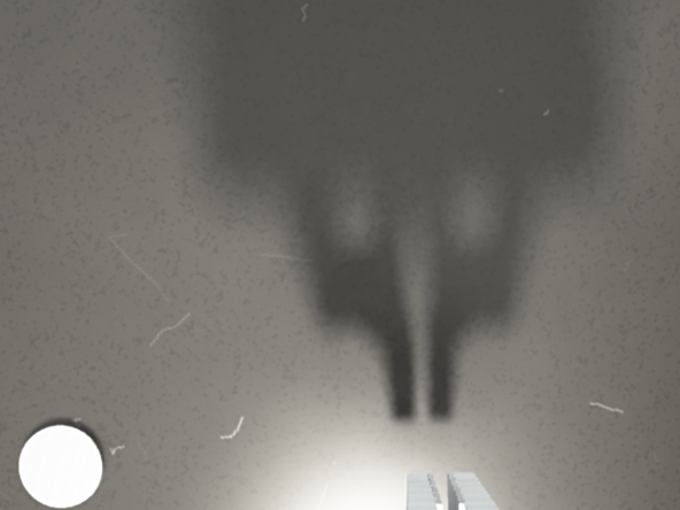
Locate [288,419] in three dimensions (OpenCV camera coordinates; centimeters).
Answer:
(-1.5, 5.0, 15.3)

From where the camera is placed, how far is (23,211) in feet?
0.497

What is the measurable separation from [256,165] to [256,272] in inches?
1.25

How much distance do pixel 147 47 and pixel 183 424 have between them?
11.3cm

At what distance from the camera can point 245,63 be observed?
0.150 m

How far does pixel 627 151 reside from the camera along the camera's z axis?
15.0 cm

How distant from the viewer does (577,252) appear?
0.151 meters

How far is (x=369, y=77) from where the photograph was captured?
0.491 feet

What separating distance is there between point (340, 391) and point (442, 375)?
3.1 centimetres

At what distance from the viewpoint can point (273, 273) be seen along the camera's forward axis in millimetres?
151

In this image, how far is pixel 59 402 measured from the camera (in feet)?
0.502

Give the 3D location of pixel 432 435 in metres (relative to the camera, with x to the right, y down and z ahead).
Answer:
(0.028, 0.055, 0.152)

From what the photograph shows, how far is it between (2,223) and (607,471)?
197 mm

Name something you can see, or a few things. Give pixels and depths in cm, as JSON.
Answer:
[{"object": "coin", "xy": [61, 465], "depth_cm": 15.1}]

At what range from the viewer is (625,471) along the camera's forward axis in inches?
5.99
